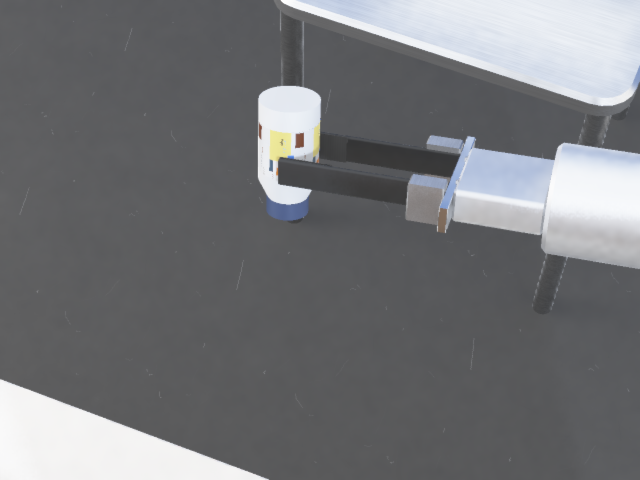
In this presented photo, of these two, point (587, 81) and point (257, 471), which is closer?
point (587, 81)

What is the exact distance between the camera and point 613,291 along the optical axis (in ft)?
5.933

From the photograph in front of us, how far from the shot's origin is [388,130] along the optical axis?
77.43 inches

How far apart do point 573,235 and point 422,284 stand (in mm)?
990

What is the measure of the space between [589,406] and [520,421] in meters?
0.097

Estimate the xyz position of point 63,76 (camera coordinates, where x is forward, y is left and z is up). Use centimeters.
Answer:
(202.1, 40.4, 25.8)

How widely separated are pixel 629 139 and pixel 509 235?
10.52 inches

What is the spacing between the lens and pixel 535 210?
2.710 feet

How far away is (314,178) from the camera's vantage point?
86.9 cm

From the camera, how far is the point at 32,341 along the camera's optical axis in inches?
69.08

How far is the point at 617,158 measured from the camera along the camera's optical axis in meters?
0.827

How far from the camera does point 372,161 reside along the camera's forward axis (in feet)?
2.968

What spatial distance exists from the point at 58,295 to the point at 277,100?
1001mm

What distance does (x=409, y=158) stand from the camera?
89.6cm

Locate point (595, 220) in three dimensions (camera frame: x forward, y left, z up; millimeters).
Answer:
(815, -175, 12)

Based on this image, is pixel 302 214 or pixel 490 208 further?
pixel 302 214

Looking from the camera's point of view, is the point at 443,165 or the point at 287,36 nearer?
the point at 443,165

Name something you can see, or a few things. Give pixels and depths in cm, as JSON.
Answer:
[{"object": "bottle", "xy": [287, 139], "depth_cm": 86.5}]
